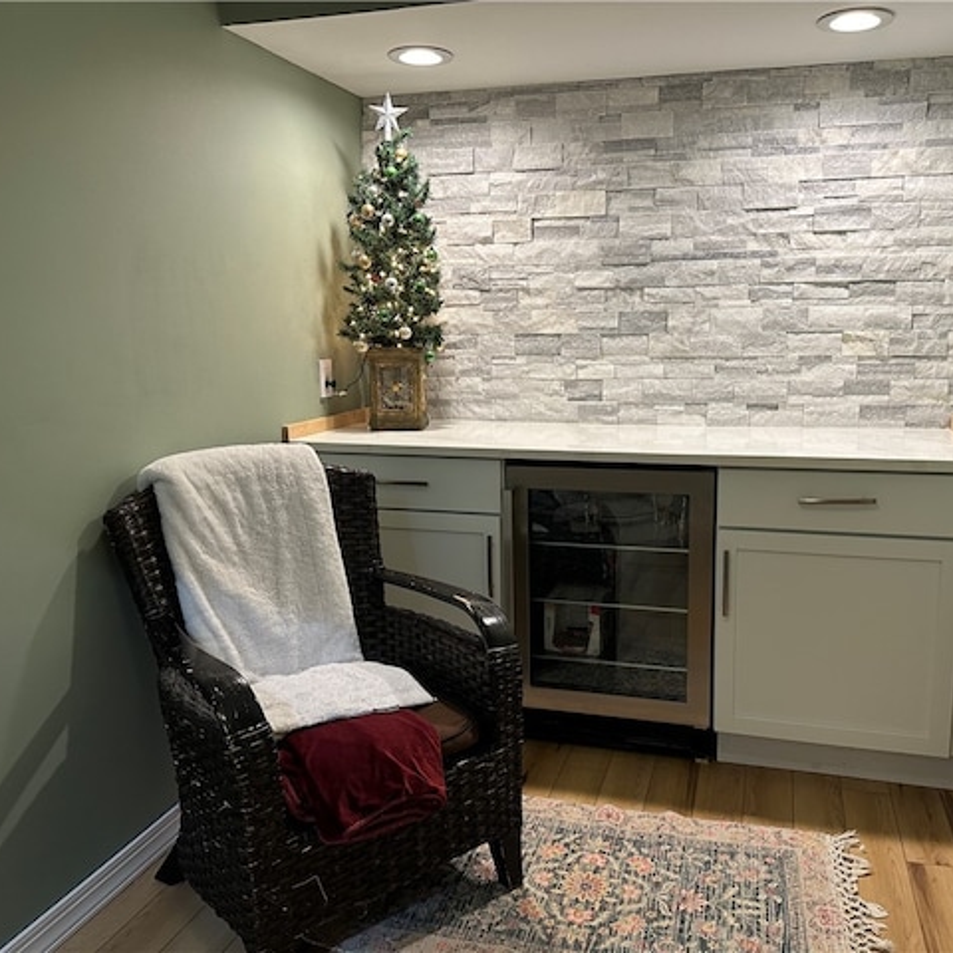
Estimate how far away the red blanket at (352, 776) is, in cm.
160.4
